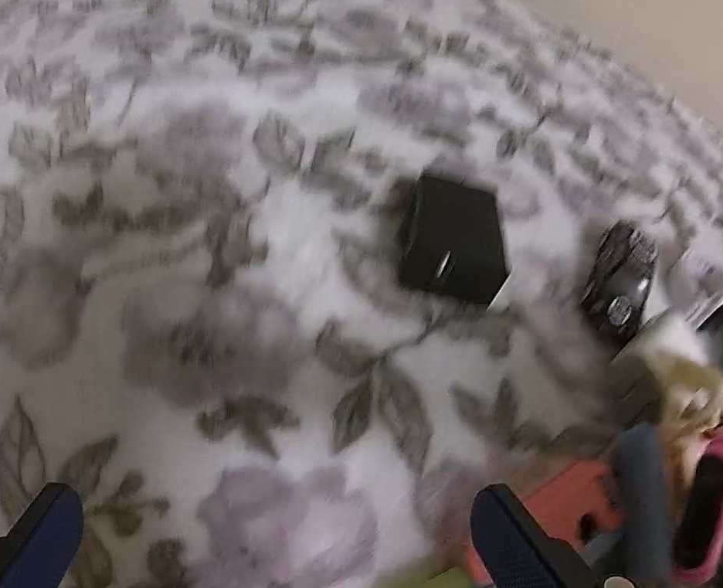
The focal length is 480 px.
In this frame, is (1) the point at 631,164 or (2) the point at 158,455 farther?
(1) the point at 631,164

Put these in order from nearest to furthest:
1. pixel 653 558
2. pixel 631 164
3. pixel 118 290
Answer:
pixel 653 558 < pixel 118 290 < pixel 631 164

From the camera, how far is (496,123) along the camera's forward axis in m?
0.283

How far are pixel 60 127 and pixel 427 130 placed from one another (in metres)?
0.212

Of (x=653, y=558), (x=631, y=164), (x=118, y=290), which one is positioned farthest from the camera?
(x=631, y=164)

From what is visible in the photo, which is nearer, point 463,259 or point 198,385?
point 198,385

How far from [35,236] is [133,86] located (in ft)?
0.401

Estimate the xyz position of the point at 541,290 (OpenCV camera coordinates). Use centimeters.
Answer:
(8.8, -0.4, 22.1)

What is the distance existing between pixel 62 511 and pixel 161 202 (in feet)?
0.513

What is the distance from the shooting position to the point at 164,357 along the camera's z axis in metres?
0.168

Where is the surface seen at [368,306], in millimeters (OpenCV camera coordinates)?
(3, 5, 197)

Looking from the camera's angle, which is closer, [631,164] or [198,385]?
[198,385]

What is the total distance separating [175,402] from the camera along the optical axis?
0.160 metres

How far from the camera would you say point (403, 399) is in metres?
0.179

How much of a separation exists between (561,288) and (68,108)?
294mm

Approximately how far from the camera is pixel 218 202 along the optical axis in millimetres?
211

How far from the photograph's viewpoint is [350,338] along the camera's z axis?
0.188 metres

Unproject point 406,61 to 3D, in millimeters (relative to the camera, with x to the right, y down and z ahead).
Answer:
(37, -163, 305)

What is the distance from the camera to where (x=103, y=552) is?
127 mm

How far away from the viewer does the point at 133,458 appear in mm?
146

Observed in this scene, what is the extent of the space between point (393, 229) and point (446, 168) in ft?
0.193

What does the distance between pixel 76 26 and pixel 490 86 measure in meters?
0.320

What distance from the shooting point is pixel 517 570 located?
0.084 meters
